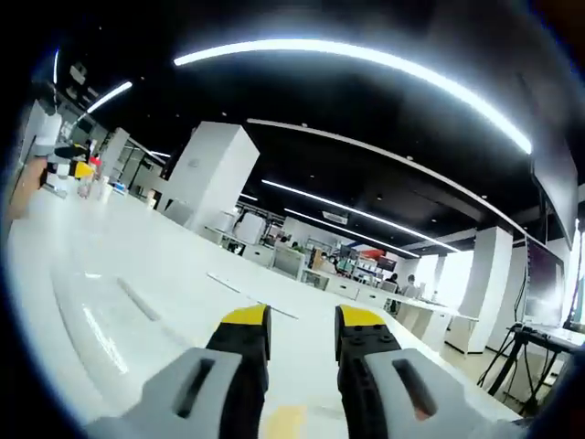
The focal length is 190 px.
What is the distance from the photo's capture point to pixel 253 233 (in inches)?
103.32

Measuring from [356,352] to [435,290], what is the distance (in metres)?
5.751

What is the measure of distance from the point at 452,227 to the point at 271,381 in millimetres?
5081

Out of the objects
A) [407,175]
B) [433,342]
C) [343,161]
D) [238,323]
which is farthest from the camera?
[343,161]

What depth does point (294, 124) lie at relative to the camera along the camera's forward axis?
2613 mm

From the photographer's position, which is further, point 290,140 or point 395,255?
point 395,255

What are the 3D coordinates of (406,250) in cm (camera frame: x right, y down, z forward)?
(270.3, 72.6, 454.5)

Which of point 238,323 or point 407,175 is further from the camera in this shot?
point 407,175

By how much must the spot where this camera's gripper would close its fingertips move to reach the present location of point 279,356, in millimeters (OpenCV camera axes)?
(-49, 152, 118)

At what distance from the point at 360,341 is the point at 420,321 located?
3.137m

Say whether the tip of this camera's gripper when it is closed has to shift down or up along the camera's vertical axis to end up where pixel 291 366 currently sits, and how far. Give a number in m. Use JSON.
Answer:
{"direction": "down", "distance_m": 0.157}

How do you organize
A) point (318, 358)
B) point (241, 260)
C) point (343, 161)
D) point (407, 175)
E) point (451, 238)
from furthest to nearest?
point (451, 238)
point (343, 161)
point (407, 175)
point (241, 260)
point (318, 358)

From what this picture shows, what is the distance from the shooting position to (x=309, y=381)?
0.197 metres

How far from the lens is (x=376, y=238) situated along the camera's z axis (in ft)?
15.250

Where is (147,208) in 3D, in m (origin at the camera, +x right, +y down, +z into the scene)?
(-1.214, -0.106, 1.137)

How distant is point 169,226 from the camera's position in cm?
97.8

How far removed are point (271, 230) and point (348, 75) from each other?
3842 millimetres

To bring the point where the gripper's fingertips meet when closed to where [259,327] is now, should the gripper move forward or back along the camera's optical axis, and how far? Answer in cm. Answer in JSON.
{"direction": "back", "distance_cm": 4.8}

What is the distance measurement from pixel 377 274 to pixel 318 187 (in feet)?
8.516

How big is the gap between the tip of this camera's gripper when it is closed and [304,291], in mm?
777

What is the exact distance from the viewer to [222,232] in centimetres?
259.2

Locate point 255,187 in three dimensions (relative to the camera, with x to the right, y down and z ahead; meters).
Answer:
(-1.297, -0.934, 5.043)

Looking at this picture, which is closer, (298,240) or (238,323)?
(238,323)

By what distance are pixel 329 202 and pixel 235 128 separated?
2778 millimetres

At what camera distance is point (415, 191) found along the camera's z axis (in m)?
3.155

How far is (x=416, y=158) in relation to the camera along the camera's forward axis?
2.486 metres

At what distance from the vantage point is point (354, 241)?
4.655m
